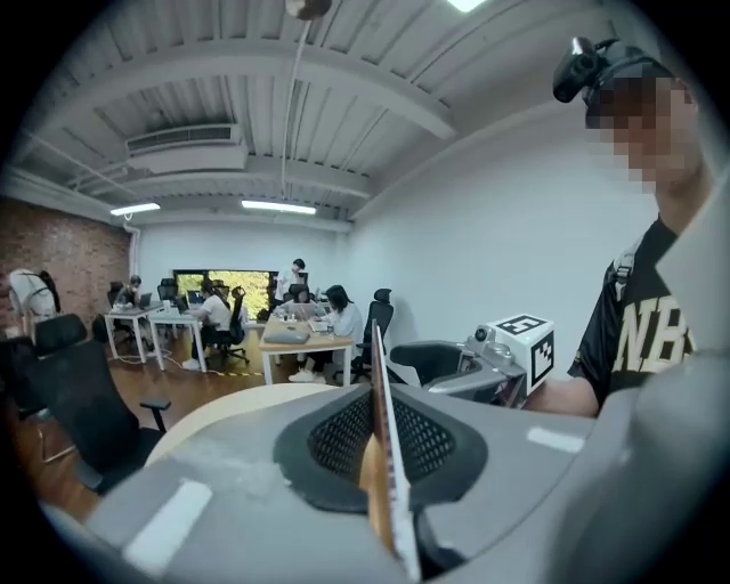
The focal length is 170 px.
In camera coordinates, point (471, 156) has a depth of 1.09 m.
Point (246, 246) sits 3.31 m from the camera.
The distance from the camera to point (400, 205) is 2.03 m.
